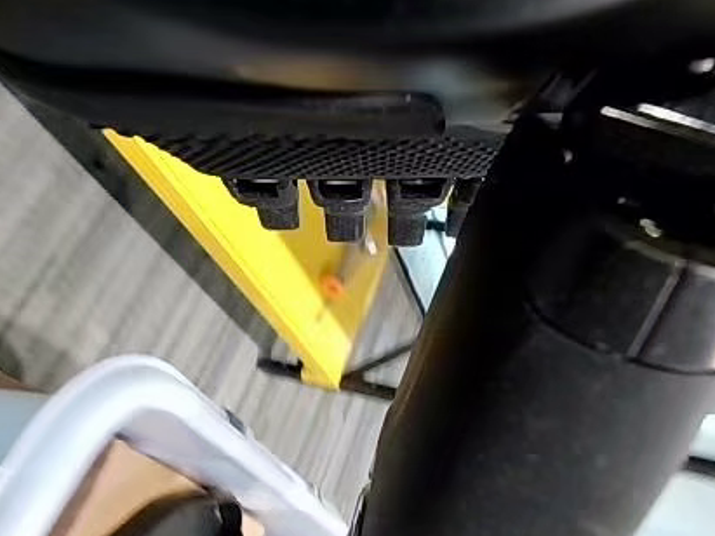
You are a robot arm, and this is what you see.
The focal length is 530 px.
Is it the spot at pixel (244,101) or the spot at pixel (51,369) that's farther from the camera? The more distant is the spot at pixel (51,369).
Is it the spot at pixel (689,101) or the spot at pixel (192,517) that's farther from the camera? The more distant is the spot at pixel (192,517).
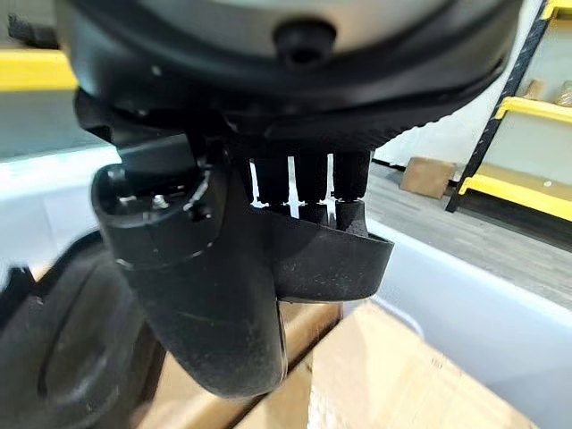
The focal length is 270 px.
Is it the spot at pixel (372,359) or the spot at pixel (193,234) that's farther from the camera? The more distant is the spot at pixel (372,359).
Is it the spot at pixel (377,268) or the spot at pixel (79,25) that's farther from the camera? The more distant is the spot at pixel (377,268).
